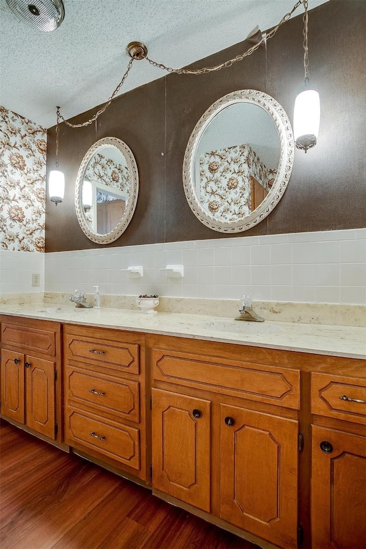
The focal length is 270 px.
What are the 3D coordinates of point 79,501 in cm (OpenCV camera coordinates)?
(-52, 114, 135)

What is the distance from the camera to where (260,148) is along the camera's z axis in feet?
5.30

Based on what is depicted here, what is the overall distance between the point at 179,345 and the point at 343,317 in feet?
2.78

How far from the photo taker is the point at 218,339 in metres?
1.12

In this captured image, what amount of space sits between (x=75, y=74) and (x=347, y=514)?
2821 mm

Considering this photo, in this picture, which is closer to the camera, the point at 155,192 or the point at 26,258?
the point at 155,192

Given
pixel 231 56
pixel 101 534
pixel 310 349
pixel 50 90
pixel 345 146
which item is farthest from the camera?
pixel 50 90

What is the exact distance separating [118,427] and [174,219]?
132cm

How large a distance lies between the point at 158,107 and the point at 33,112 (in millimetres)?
1237

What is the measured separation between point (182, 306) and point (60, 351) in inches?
32.1

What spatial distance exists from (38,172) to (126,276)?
1471 mm

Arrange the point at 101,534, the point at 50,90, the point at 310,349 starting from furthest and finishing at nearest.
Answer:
1. the point at 50,90
2. the point at 101,534
3. the point at 310,349

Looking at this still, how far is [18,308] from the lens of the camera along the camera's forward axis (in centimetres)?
218

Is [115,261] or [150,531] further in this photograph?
[115,261]

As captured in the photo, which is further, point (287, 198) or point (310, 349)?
point (287, 198)

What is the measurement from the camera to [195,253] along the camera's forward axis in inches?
72.0

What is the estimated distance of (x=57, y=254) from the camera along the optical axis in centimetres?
257

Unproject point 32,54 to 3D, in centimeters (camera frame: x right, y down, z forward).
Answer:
(-98, -145, 178)

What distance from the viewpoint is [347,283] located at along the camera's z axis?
1.38m

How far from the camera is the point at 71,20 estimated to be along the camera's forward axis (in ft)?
5.10

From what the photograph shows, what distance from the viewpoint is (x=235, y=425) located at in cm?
110

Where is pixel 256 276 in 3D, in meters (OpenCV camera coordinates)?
(0.44, 0.01, 1.62)

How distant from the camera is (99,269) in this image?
2277mm
